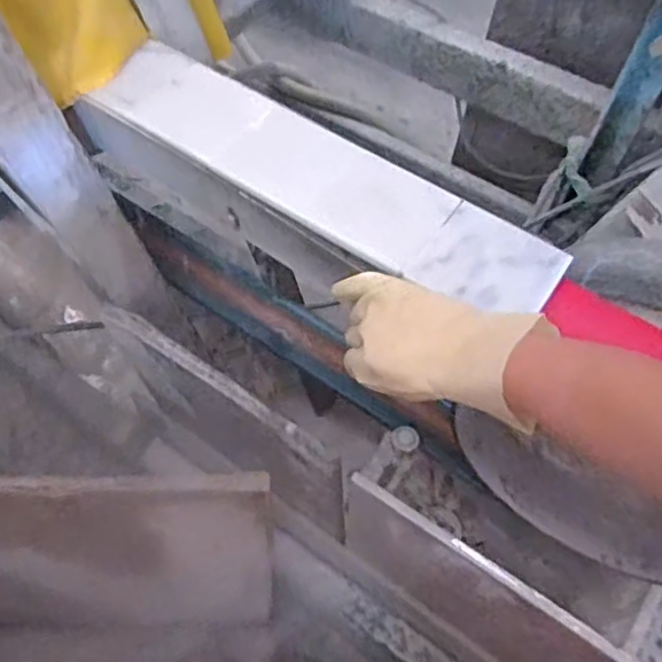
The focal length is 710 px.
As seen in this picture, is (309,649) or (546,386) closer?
(546,386)

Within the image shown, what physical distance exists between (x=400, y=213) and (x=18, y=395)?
96.1 centimetres

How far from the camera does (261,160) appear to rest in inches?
24.67

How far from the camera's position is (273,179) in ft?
2.031

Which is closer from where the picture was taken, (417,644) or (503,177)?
(417,644)

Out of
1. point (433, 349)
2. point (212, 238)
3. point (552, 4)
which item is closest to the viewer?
point (433, 349)

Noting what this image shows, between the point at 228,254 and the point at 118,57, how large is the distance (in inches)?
10.43

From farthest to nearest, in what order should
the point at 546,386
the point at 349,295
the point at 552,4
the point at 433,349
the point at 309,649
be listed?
the point at 552,4 > the point at 309,649 > the point at 349,295 > the point at 433,349 > the point at 546,386

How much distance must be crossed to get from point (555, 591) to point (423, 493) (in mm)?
258

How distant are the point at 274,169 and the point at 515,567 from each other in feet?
2.960

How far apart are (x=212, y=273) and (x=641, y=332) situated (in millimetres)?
483

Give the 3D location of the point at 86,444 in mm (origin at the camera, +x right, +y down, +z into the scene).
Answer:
(-445, 205, 1278)

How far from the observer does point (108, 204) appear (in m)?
0.693

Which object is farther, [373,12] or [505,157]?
[505,157]

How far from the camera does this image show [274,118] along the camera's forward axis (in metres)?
0.641

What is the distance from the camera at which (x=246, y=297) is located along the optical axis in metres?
0.857

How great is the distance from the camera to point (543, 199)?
3.619 ft

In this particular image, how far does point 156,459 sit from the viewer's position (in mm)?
1070

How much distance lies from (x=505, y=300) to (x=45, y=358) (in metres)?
0.899

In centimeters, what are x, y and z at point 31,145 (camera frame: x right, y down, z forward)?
(-26.7, -16.6, 60.2)

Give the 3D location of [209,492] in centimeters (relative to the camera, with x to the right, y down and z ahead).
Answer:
(-11.2, 14.7, 65.6)

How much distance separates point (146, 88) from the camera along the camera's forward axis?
64.9 centimetres

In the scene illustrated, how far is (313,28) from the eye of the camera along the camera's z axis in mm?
1305
